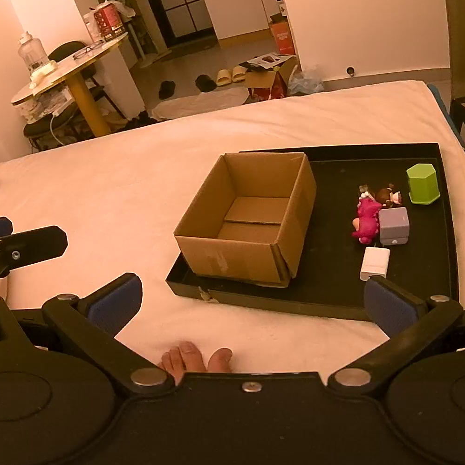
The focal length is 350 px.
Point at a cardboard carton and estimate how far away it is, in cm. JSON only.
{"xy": [242, 227], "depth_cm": 58.6}
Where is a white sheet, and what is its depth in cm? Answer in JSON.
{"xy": [119, 194], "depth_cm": 80.1}
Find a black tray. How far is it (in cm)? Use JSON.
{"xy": [325, 288], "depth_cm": 45.4}
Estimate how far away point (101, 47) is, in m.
1.166
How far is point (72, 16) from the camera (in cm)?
165.2
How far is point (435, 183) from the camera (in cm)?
49.0
